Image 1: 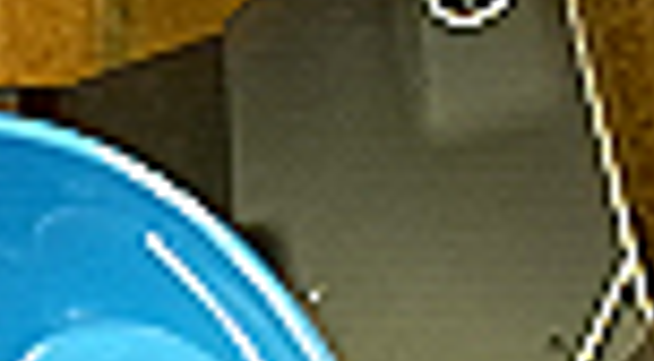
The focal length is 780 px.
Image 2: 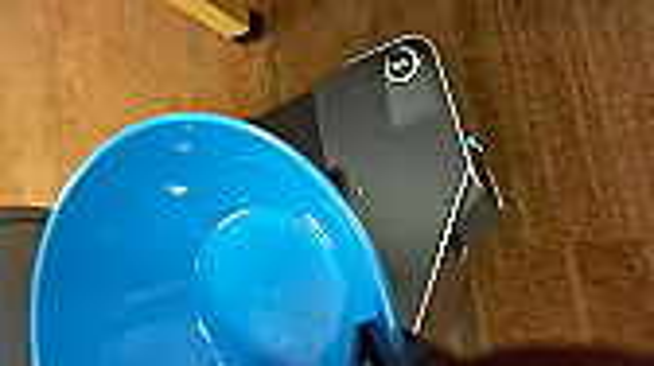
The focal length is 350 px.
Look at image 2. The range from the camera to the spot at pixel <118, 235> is 0.18 m.
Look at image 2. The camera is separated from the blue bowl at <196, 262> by 0.21 m.
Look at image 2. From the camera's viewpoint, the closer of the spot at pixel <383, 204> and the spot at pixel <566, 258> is the spot at pixel <383, 204>.
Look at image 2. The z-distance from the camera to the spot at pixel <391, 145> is 0.55 m.
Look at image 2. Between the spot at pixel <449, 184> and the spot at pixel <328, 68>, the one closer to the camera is the spot at pixel <449, 184>.
